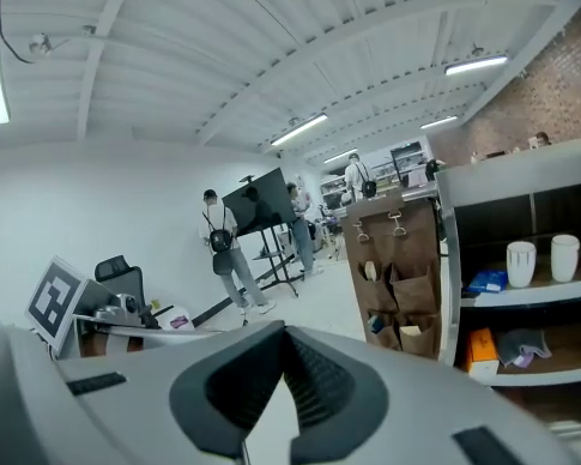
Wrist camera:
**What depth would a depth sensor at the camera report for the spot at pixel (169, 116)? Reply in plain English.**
The camera is separated from the spot at pixel (169, 116) by 1.99m.

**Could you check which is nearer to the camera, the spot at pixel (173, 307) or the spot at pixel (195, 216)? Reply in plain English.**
From the camera's viewpoint, the closer of the spot at pixel (173, 307) and the spot at pixel (195, 216) is the spot at pixel (173, 307).

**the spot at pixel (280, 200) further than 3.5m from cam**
No.

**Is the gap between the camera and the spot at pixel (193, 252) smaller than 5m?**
Yes.

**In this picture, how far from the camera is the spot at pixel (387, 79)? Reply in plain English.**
Measured from the camera, the spot at pixel (387, 79) is 2.33m away.

